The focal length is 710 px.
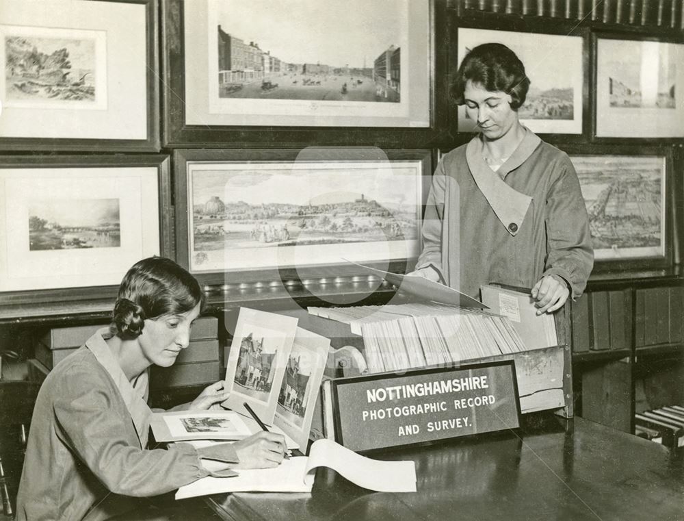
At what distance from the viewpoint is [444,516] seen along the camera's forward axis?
121 centimetres

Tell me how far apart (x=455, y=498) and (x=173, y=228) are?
1831 millimetres

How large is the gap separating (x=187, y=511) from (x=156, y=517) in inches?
2.2

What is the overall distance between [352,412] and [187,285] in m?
0.54

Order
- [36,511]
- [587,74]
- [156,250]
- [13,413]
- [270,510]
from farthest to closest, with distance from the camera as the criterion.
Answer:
[587,74] > [156,250] > [13,413] > [36,511] > [270,510]

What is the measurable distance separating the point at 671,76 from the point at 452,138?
134 cm

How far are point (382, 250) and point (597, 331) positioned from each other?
1.05 metres

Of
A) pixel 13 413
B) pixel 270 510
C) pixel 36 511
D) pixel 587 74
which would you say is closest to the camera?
pixel 270 510

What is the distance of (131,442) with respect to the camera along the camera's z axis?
4.85 feet

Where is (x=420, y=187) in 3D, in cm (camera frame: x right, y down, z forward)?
(36, -33, 323)

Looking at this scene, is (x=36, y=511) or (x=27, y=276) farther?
(x=27, y=276)

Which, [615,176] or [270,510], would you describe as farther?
[615,176]

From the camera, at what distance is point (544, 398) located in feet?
5.69

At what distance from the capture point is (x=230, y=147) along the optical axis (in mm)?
2887

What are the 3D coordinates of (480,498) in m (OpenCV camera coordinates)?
(0.25, 0.43, 1.29)

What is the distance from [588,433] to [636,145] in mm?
2396

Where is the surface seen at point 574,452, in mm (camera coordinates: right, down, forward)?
(496, 409, 1518)

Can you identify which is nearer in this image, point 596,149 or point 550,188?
point 550,188

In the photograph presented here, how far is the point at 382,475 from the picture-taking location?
137cm

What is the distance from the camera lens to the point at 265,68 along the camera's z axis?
2.91 m

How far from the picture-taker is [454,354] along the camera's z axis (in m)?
1.61

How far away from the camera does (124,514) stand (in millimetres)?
1486

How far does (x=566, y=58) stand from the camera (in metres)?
3.44
